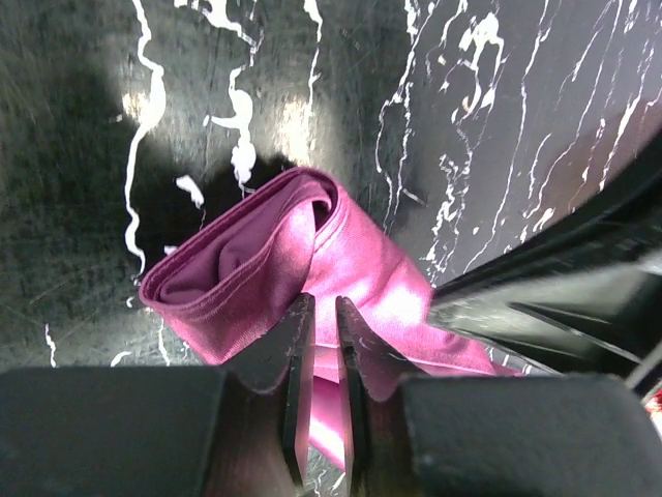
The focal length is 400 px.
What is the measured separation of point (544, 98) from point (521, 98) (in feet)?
0.073

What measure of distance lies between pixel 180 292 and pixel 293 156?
0.060 meters

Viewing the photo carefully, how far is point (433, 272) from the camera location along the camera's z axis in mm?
226

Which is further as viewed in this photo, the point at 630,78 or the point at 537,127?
the point at 630,78

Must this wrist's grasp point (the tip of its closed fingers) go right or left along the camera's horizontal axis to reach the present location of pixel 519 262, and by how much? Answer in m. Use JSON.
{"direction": "right", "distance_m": 0.079}

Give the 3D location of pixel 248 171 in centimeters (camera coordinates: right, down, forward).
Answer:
(-2.8, -2.7, 13.5)

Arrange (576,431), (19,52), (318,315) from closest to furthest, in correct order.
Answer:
(576,431) → (19,52) → (318,315)

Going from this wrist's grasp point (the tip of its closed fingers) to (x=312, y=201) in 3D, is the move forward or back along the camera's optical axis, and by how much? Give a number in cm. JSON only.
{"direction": "back", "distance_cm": 1.9}

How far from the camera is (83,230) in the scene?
113 millimetres

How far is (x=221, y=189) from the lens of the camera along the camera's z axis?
0.132 meters

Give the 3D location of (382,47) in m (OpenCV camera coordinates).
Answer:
(0.018, -0.075, 0.146)

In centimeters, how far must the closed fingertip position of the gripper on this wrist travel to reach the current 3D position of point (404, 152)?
7.5

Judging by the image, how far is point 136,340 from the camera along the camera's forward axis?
0.136 meters

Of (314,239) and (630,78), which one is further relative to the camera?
(630,78)

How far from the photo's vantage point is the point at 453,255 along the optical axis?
0.230 meters

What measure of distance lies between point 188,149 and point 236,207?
2.3 cm

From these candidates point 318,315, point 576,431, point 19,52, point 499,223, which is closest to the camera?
point 576,431

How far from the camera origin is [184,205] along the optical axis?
0.127 metres

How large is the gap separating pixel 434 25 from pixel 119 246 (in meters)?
0.140

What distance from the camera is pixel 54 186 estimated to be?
104 mm

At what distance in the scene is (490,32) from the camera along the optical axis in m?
0.176

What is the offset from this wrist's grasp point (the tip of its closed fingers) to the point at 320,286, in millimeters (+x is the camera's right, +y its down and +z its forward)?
(-3, -6, 7)

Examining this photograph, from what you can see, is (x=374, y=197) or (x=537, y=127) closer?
(x=374, y=197)

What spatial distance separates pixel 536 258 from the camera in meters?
0.160

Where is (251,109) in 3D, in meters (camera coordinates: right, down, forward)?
(-0.026, -0.045, 0.127)

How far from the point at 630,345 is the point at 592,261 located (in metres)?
0.038

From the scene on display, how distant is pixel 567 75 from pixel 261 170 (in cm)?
19.3
